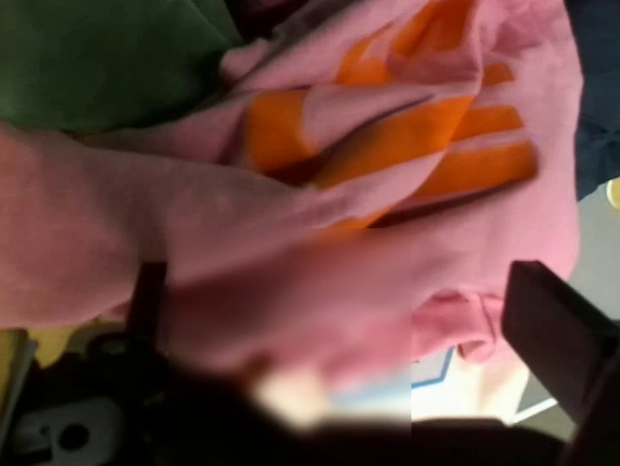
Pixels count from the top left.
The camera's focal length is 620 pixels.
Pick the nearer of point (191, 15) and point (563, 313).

Point (563, 313).

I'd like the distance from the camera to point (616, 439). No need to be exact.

Somewhere near 9 centimetres.

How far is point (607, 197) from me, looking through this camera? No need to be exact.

That's 50 centimetres.

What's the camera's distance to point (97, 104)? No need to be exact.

The depth is 18 centimetres.

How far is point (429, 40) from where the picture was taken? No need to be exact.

It's 20 centimetres away.

